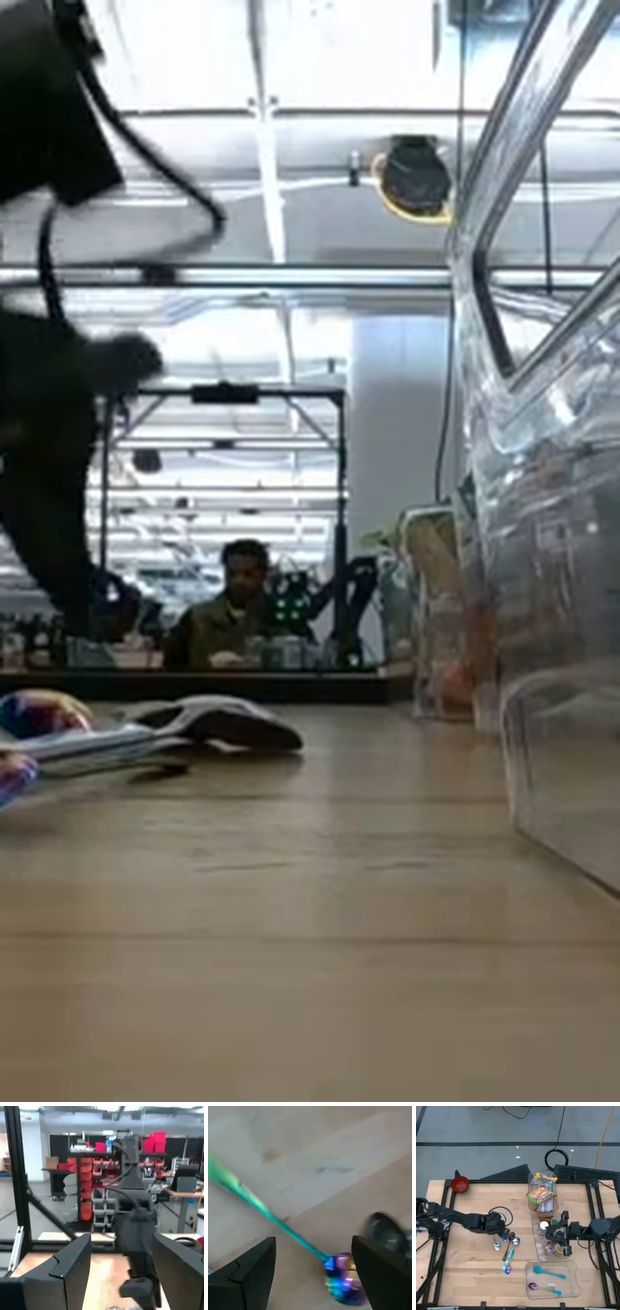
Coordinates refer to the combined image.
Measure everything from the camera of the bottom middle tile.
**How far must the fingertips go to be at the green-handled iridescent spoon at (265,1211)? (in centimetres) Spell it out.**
Five centimetres

